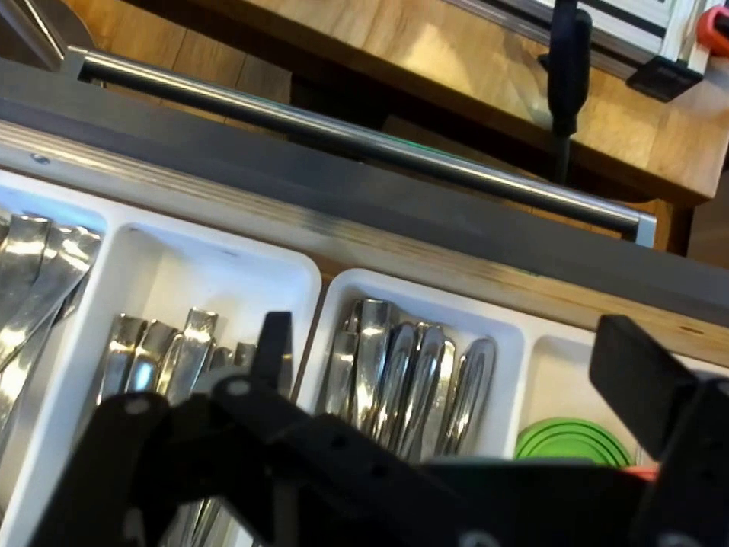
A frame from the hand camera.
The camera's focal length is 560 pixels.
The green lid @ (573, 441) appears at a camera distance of 14 inches.
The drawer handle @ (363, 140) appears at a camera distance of 12 inches.
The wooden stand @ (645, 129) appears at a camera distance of 17 inches.
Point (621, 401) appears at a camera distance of 6 inches.
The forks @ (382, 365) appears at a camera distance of 14 inches.
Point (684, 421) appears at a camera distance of 4 inches.
